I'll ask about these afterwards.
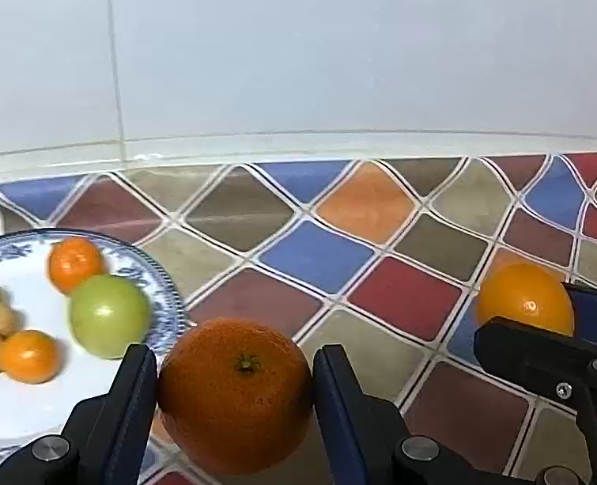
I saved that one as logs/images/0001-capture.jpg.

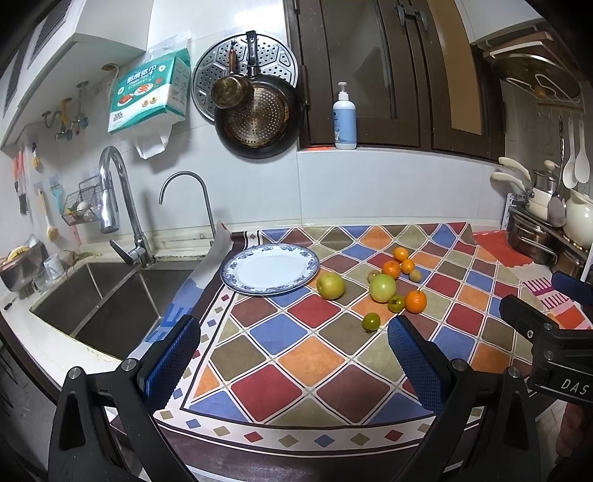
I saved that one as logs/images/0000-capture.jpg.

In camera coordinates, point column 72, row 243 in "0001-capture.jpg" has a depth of 29.5 cm.
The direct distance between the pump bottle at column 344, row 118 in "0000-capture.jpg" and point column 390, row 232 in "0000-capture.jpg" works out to 32.4 cm.
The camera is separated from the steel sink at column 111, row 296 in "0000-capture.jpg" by 47.3 cm.
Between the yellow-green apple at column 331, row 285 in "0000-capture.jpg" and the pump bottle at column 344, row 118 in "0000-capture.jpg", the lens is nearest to the yellow-green apple.
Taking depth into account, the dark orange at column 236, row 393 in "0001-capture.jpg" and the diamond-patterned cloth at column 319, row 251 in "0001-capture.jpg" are 27.3 cm apart.
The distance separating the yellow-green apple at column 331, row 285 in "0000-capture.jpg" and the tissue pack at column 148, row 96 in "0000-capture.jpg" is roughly 60.9 cm.
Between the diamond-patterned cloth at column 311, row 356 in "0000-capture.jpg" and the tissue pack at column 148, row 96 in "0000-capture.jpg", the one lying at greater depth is the tissue pack.
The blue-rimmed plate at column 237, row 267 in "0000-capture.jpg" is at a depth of 51.7 cm.
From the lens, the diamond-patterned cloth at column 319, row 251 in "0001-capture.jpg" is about 37.4 cm away.
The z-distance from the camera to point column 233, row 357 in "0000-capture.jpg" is 29.5 cm.
